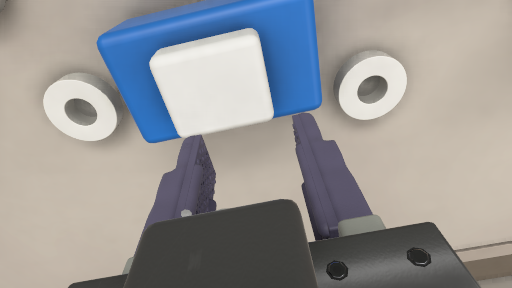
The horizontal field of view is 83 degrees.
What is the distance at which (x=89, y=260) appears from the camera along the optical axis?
16.37 inches

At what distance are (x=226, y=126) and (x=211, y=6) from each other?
8.0cm

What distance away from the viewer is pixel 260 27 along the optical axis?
19.1 centimetres

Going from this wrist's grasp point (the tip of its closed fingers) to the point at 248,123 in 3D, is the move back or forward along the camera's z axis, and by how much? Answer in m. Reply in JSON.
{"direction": "forward", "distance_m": 0.041}

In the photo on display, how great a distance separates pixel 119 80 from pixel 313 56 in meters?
0.139

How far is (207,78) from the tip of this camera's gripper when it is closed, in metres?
0.054

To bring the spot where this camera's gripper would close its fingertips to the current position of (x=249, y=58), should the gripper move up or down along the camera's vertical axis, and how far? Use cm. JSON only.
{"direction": "up", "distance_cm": 5.2}

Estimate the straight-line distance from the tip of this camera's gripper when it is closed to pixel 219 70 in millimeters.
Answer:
54

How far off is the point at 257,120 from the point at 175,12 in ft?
0.321

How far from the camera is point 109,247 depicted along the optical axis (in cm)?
40.3

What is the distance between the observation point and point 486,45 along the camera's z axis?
0.271m

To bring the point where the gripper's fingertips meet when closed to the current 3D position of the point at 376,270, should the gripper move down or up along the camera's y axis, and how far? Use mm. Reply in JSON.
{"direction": "down", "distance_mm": 26}

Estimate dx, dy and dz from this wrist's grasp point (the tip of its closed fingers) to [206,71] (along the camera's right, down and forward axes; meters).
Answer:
(-0.028, -0.045, 0.018)

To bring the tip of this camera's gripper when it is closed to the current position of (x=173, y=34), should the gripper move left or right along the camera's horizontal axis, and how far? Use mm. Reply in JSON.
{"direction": "left", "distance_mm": 52}

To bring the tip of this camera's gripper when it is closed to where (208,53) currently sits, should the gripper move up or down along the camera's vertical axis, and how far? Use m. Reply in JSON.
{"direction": "up", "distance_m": 0.055}

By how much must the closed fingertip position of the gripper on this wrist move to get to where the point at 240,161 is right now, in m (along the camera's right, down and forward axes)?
(-0.015, 0.019, 0.173)

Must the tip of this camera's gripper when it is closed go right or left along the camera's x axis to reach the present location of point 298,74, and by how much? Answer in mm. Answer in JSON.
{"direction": "right", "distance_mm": 33}

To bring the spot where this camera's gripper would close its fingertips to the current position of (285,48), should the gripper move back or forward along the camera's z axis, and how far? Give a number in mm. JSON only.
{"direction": "forward", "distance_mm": 41}

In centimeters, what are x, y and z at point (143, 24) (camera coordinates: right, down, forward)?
(-7.5, -8.0, 19.2)

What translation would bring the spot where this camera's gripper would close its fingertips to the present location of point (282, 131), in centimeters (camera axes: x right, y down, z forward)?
(3.1, -1.5, 15.4)
